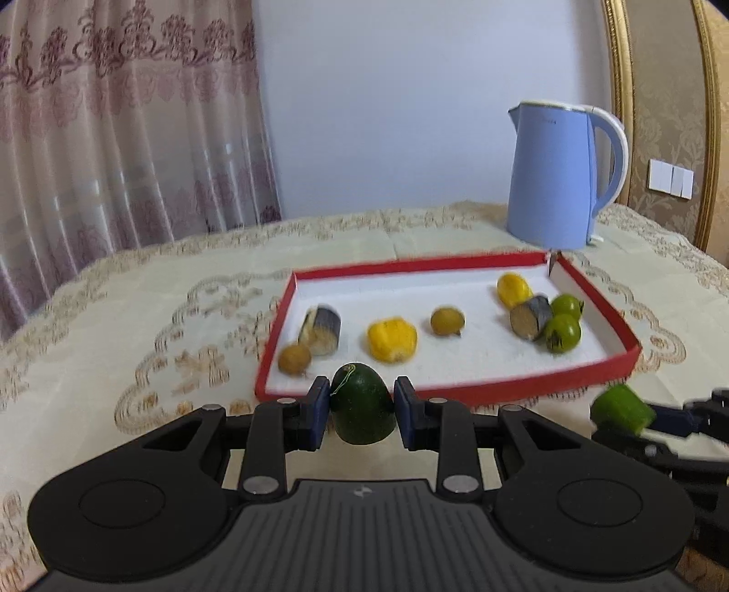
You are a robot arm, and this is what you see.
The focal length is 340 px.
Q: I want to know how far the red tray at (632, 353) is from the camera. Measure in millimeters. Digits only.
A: 213
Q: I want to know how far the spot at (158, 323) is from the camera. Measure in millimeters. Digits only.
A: 374
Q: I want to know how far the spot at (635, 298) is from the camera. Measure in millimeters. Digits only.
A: 332
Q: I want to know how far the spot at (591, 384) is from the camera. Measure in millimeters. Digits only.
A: 229
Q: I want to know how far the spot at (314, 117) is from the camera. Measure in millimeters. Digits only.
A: 1149
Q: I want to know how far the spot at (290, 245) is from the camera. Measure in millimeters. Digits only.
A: 542
